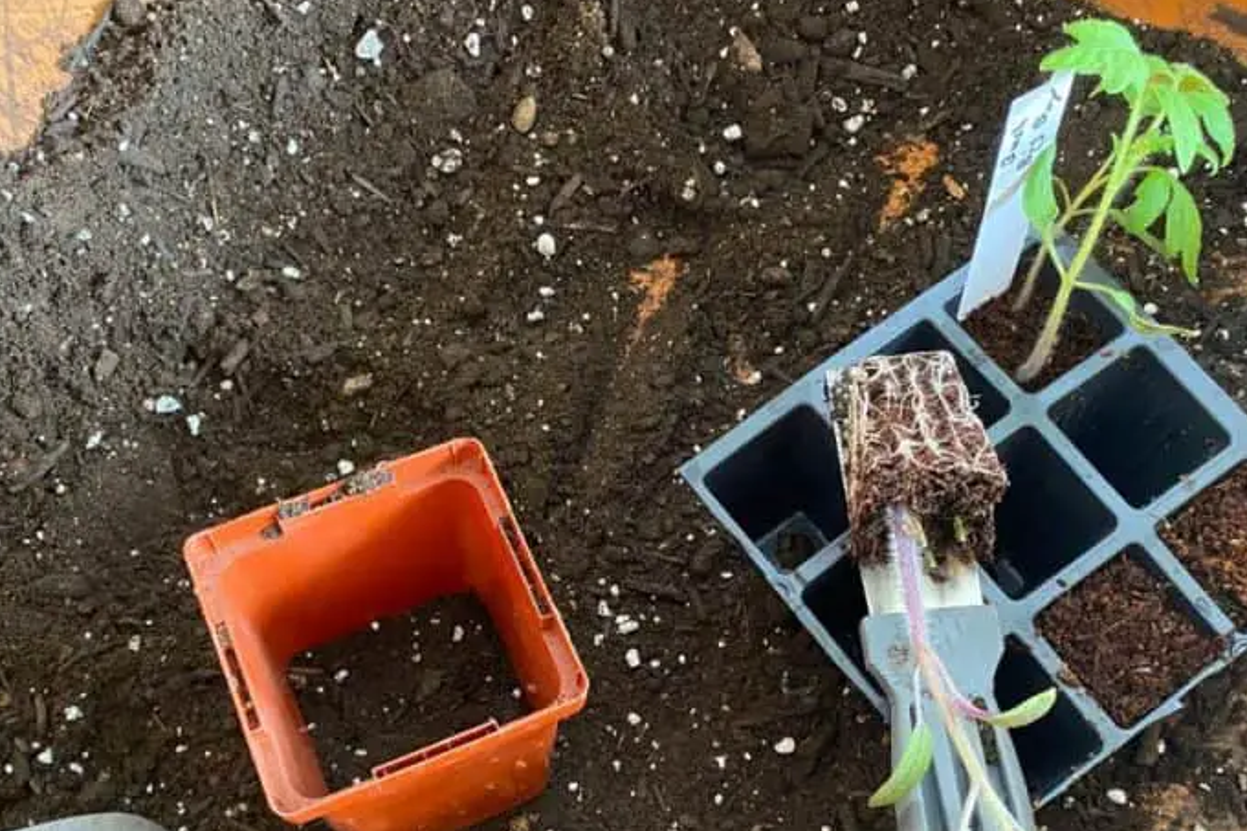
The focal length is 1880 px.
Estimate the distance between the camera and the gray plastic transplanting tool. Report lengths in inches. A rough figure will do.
20 in
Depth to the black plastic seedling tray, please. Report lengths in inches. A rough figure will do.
23 in
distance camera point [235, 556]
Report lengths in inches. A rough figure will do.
21 in
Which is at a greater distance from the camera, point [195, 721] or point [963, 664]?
Point [195, 721]
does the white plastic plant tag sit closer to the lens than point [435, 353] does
Yep
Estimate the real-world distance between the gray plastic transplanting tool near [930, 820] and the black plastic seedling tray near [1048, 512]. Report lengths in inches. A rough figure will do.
5 in
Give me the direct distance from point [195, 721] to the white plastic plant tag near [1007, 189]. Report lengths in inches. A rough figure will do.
12 in
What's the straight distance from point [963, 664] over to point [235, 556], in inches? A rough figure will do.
8 in
